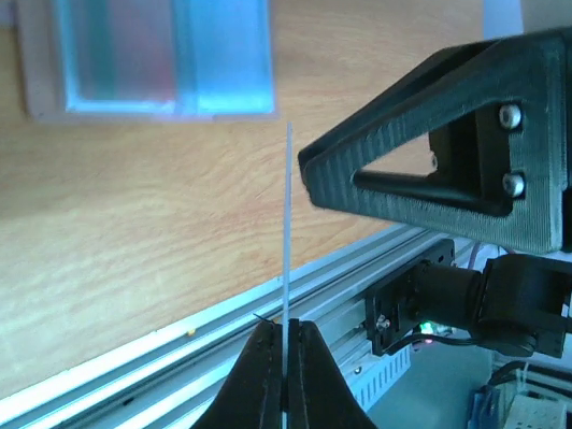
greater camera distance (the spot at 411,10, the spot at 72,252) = spot at 411,10
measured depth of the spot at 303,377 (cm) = 6.8
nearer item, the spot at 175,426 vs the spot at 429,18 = spot at 175,426
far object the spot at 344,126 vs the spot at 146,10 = spot at 146,10
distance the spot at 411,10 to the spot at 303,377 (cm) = 44.9
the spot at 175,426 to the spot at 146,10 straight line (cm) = 23.2
